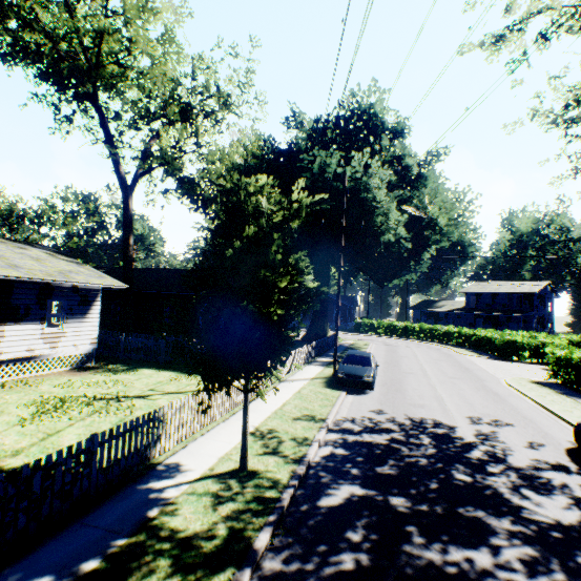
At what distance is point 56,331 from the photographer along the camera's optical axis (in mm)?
16294

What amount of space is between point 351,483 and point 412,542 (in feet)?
6.57

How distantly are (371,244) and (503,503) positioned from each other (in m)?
25.7

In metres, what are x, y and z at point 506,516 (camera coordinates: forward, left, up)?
(6.99, -4.43, -4.63)

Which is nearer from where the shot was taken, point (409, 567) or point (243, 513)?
point (409, 567)

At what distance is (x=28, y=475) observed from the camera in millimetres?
5292

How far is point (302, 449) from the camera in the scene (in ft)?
30.5

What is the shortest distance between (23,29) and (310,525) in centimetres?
2661

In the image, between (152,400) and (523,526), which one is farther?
(152,400)

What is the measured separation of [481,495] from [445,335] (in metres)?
41.7

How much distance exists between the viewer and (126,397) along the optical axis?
13.2 m

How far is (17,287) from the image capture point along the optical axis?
47.5 ft

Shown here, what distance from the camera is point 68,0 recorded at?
64.6 ft

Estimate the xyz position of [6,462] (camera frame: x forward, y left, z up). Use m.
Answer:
(7.70, 6.62, -4.02)

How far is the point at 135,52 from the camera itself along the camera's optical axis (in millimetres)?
20187

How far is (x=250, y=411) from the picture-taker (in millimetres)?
12229

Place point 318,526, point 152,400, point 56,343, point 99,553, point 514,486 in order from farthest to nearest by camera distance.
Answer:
point 56,343 → point 152,400 → point 514,486 → point 318,526 → point 99,553

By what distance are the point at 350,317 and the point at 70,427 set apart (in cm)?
6155

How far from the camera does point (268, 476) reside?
7717 millimetres

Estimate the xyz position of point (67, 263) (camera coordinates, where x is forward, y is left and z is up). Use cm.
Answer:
(1866, 1255, 154)

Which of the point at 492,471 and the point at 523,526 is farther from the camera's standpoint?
the point at 492,471

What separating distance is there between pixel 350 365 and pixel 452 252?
229 ft

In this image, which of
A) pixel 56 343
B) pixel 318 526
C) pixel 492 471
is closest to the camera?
pixel 318 526
